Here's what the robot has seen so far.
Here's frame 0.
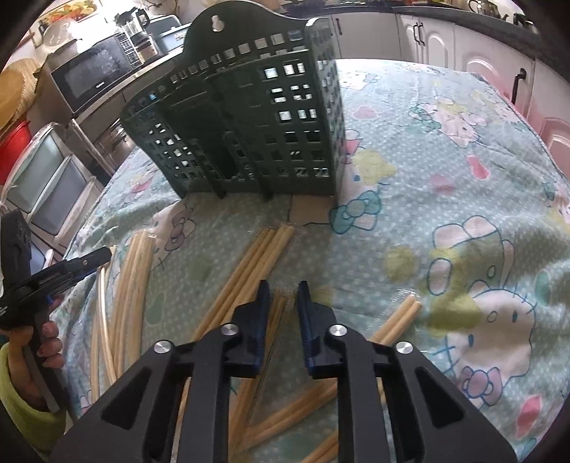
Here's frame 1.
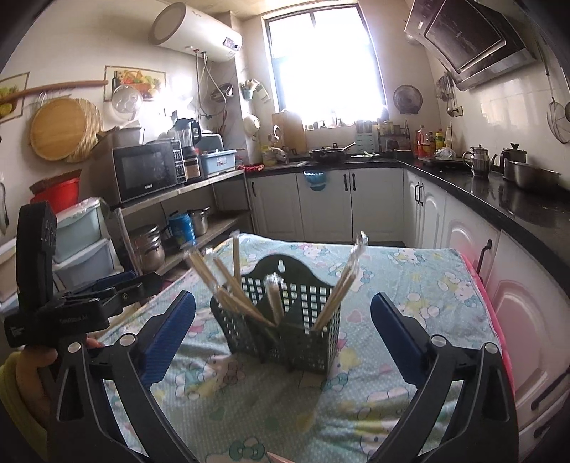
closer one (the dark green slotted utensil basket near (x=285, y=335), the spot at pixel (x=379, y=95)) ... The dark green slotted utensil basket near (x=285, y=335)
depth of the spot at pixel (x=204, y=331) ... 37.8 centimeters
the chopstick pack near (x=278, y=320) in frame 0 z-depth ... 11.9 centimeters
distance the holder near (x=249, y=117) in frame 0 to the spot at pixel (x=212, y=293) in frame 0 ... 11.6 centimeters
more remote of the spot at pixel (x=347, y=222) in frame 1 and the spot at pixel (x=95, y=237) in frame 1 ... The spot at pixel (x=347, y=222) in frame 1
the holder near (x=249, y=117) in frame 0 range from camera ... 11.5 centimeters
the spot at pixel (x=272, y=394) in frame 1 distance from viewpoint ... 24.4 centimeters
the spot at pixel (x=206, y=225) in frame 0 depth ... 17.7 centimeters
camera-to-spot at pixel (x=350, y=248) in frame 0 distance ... 13.1 centimeters
